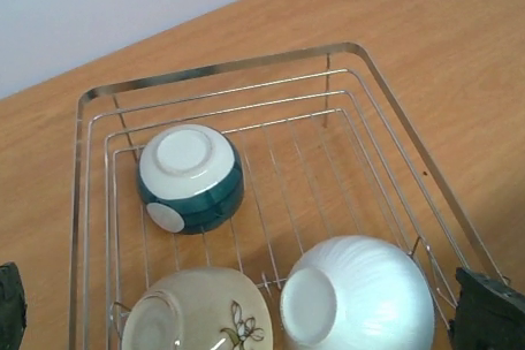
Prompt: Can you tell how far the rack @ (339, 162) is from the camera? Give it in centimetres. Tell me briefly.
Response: The camera sees the rack @ (339, 162) at a depth of 52.0 centimetres.

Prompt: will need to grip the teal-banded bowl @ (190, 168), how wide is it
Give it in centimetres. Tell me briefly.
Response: The real width of the teal-banded bowl @ (190, 168) is roughly 10.3 centimetres.

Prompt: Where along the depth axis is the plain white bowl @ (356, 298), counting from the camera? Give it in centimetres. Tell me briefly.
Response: The plain white bowl @ (356, 298) appears at a camera distance of 30.2 centimetres.

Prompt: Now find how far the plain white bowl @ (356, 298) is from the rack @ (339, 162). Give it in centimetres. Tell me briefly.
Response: From the rack @ (339, 162) to the plain white bowl @ (356, 298) it is 23.6 centimetres.

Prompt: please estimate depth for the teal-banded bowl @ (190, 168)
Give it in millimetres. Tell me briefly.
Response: Relative to the camera, the teal-banded bowl @ (190, 168) sits at a depth of 425 millimetres.

